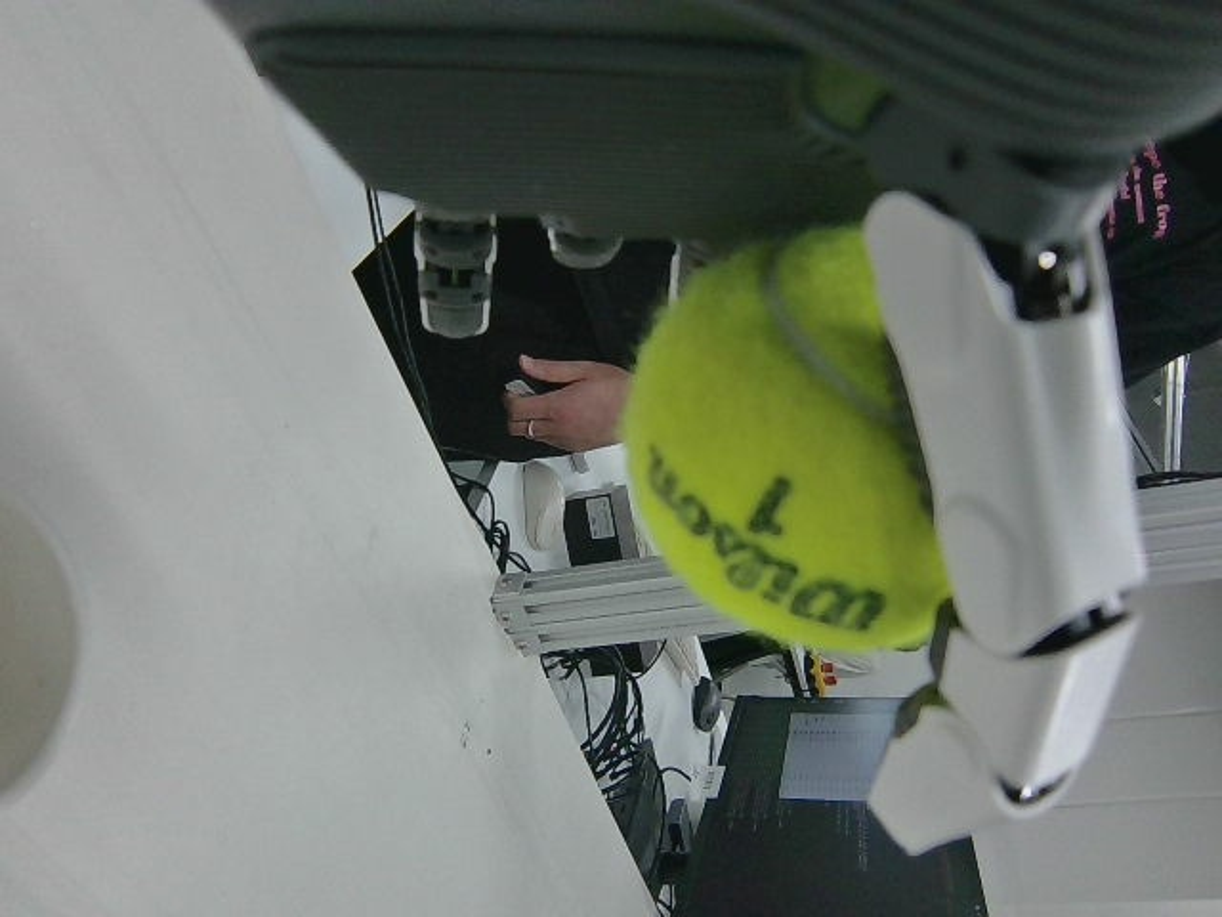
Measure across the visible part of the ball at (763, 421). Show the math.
Real span ≈ 5.4 cm
Opposite edges: (725, 258), (818, 648)
Span in pixels = sqrt((818 - 725)^2 + (648 - 258)^2) = 401 px
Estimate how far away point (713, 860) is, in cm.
106.3
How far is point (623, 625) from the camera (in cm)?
69.1
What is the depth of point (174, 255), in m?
0.437
